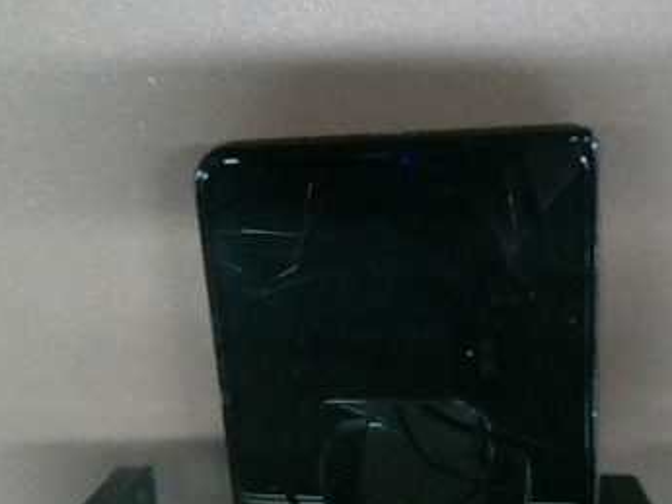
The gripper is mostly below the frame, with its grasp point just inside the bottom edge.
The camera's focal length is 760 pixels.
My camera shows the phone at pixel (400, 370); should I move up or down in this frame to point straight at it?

up

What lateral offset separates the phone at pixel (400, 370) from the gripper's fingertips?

right by 0.5 cm

